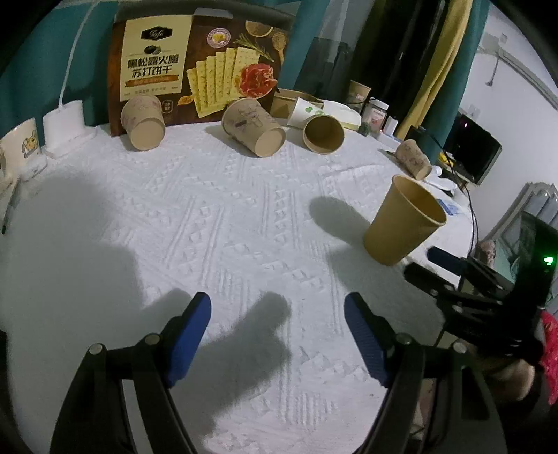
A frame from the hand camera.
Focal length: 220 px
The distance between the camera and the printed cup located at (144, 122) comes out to 21.7 cm.
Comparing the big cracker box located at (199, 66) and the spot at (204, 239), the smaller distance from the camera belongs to the spot at (204, 239).
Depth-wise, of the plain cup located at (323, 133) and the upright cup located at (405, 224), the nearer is the upright cup.
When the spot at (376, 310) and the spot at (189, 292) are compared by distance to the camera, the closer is the spot at (189, 292).
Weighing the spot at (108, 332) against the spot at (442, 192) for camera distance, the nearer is the spot at (108, 332).
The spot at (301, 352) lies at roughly 13.4 cm from the camera.
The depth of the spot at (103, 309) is 11.1 cm.
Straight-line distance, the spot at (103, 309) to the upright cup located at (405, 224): 25.4 cm.
